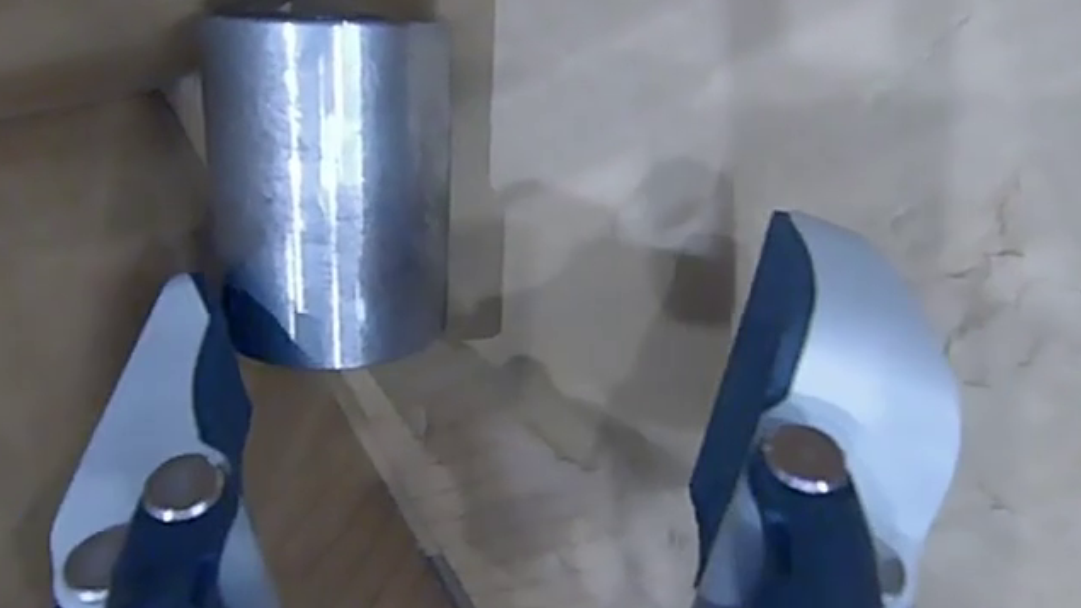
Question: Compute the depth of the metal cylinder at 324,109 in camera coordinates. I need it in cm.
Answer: 12.8 centimeters

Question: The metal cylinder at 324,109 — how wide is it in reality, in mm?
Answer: 39 millimeters

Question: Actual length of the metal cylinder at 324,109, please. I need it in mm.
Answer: 57 millimeters

